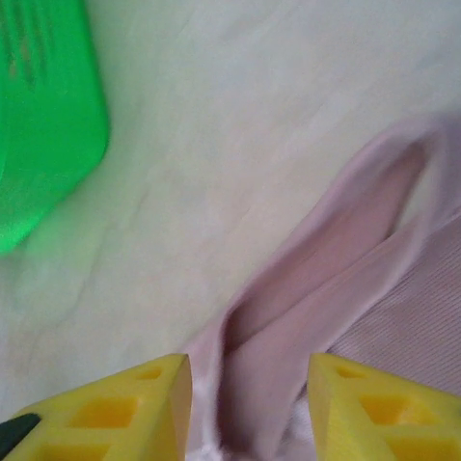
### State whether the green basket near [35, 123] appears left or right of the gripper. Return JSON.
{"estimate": "left"}

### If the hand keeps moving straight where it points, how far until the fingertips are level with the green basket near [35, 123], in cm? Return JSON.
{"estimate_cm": 20.4}

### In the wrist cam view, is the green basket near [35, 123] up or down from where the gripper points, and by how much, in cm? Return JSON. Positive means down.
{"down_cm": -2.3}

